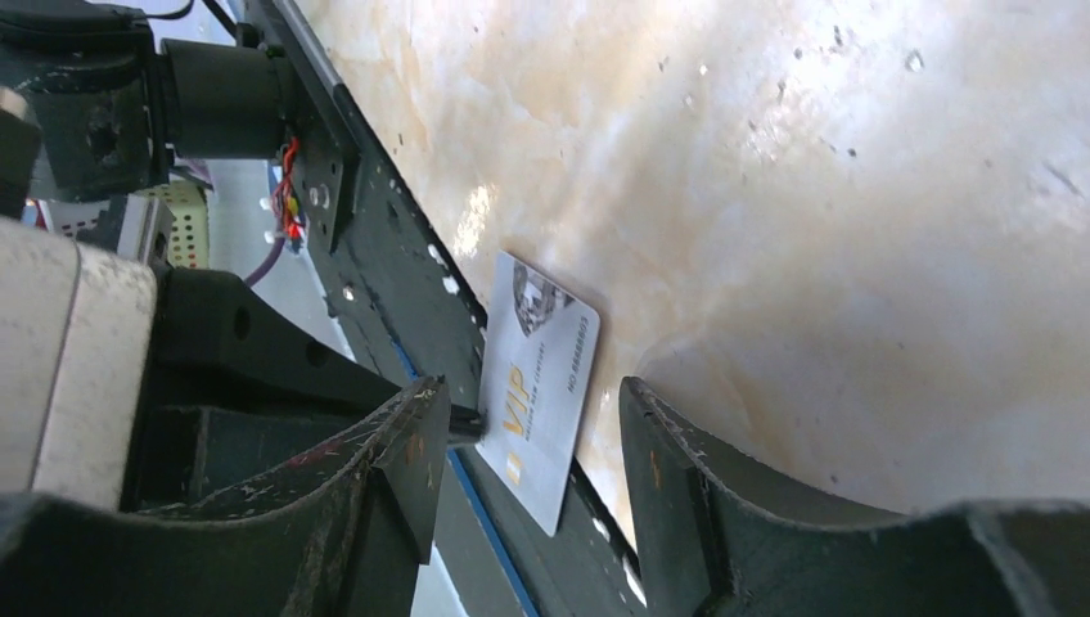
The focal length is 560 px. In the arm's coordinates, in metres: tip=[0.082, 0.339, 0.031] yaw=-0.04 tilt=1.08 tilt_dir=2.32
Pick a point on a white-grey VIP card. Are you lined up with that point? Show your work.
White-grey VIP card: at (543, 324)
Going straight down, the gripper lands at: (592, 374)
Offset right in the image ≈ -0.023 m
Offset up in the image ≈ 0.010 m
Image right, in the arm's axes = (cos(yaw), sin(yaw)) = (cos(-0.04), sin(-0.04)) = (0.999, -0.040)
Image up, in the arm's axes = (-sin(yaw), cos(yaw)) = (0.040, 0.999)
Move = offset right × image right + offset up × image up = -0.023 × (0.999, -0.040) + 0.010 × (0.040, 0.999) = (-0.023, 0.011) m
New position = tip + move = (0.082, 0.339) + (-0.023, 0.011) = (0.059, 0.350) m
Distance to move = √((-0.023)² + 0.011²) = 0.025 m
Lined up (within 0.02 m)? 0.025 ≥ 0.02, so no
